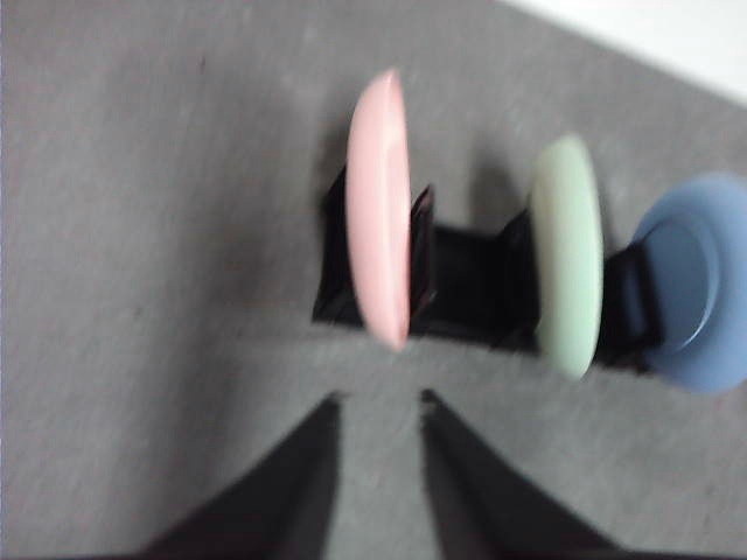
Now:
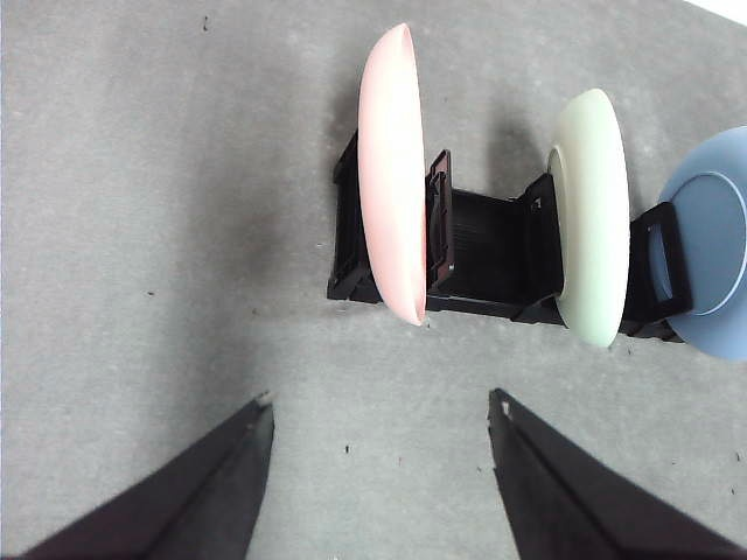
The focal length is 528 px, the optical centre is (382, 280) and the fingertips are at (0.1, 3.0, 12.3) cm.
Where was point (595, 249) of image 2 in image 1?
[569, 284]
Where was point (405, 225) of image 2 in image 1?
[389, 256]
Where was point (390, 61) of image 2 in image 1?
[379, 105]
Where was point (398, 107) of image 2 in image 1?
[385, 146]
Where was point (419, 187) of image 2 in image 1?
[404, 221]
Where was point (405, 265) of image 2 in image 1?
[388, 293]
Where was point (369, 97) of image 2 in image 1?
[358, 137]
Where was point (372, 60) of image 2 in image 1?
[362, 102]
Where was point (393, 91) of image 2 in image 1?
[381, 132]
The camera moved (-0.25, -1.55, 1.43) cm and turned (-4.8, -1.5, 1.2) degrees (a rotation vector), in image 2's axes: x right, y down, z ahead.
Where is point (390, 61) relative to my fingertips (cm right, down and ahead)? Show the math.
Same point in image 1: (379, 105)
Lens distortion: small
Without the rotation = (379, 105) rotated by (4.8, 1.5, -1.2) degrees = (389, 54)
Shift in y = 54 - 61 = -7 px, too small to triangulate
Depth ≈ 30.3 cm
Right of the camera = (x - centre x) × depth / focal length = (390 - 382) × 30.3 / 528 = 0.5 cm
Down from the camera = (y - centre y) × depth / focal length = (61 - 280) × 30.3 / 528 = -12.6 cm
From the fingertips = (right, down, depth) - fingertips = (0.5, -12.6, 30.3) - (0.1, 3.0, 12.3) = (0.4, -15.6, 18.0) cm
Between the fingers? no
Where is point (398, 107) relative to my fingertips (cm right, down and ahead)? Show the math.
Same point in image 1: (385, 146)
Lens distortion: small
Without the rotation = (385, 146) rotated by (4.8, 1.5, -1.2) degrees = (396, 98)
Shift in y = 98 - 107 = -9 px, too small to triangulate
Depth ≈ 28.9 cm
Right of the camera = (x - centre x) × depth / focal length = (398 - 382) × 28.9 / 528 = 0.9 cm
Down from the camera = (y - centre y) × depth / focal length = (107 - 280) × 28.9 / 528 = -9.5 cm
From the fingertips = (right, down, depth) - fingertips = (0.9, -9.5, 28.9) - (0.1, 3.0, 12.3) = (0.8, -12.5, 16.6) cm
Between the fingers? no
